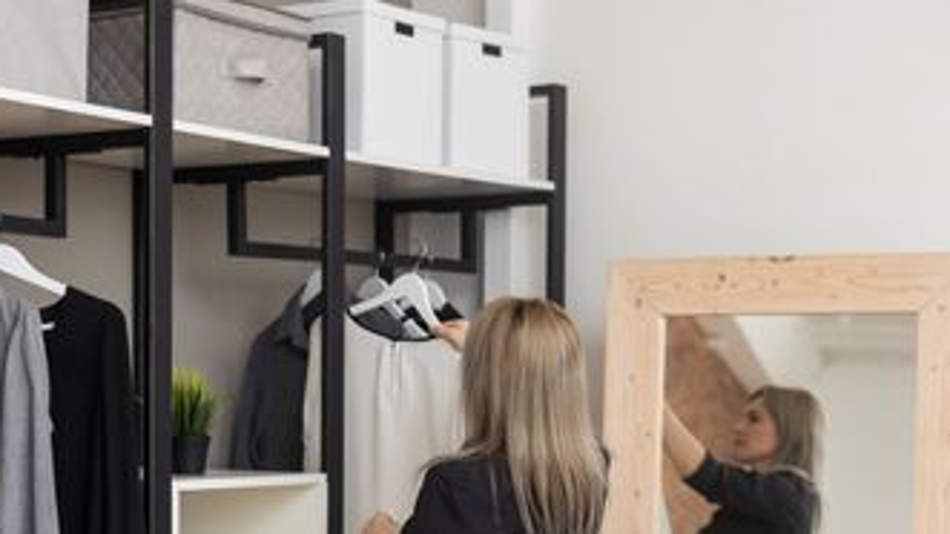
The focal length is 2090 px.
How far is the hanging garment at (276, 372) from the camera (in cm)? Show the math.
Endpoints: (314, 273), (291, 471)
Real span ≈ 42.5 cm
Span in the image = sqrt((314 - 291)^2 + (471 - 273)^2) = 199 px
Depth = focal length * real span / span in the image = 2090 * 42.5 / 199 = 446.4 cm
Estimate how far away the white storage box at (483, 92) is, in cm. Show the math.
Endpoints: (486, 29), (486, 176)
Real span ≈ 32.5 cm
Span in the image = 176 - 29 = 147 px
Depth = focal length * real span / span in the image = 2090 * 32.5 / 147 = 462.1 cm
